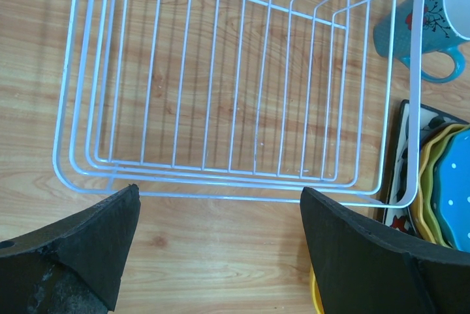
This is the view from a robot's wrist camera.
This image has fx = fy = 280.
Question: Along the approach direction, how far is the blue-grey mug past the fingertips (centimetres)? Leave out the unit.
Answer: 22.4

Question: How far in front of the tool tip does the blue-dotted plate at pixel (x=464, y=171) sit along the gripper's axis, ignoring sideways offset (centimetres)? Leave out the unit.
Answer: 13.8

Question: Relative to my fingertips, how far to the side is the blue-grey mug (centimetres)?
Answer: right: 25.2

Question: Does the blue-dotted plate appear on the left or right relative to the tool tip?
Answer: right

